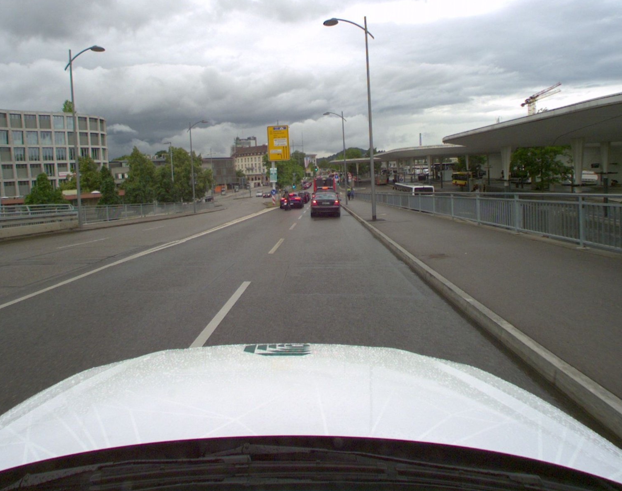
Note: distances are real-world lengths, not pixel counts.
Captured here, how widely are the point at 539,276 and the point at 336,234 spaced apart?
817 centimetres

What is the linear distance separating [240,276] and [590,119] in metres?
17.1

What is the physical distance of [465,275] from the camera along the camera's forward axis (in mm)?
6462

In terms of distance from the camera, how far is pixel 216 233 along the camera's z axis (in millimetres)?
14260

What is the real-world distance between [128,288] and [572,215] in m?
8.09

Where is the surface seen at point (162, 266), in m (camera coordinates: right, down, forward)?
(-3.00, 0.42, 7.91)

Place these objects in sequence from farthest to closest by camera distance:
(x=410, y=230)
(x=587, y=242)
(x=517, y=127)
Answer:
(x=517, y=127) → (x=410, y=230) → (x=587, y=242)

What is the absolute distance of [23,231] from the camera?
1431 centimetres

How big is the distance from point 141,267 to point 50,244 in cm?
702

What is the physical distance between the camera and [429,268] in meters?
7.20

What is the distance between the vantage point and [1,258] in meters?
9.39

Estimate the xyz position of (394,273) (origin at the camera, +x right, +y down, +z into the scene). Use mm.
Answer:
(1436, 466, 7488)

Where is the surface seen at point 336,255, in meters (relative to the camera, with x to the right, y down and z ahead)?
(0.54, 0.19, 9.51)

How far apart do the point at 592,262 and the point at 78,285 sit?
26.3 ft

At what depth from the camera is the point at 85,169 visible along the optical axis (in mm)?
63788

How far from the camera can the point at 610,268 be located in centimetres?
622

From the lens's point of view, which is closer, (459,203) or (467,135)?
(459,203)

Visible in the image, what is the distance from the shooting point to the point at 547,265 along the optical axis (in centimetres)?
673

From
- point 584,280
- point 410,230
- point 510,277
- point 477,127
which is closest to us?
point 584,280

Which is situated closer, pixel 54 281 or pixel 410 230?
pixel 54 281

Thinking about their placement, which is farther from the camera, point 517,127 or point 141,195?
point 141,195

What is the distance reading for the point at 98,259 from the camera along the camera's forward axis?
8585mm

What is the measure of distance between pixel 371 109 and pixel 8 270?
14079 millimetres
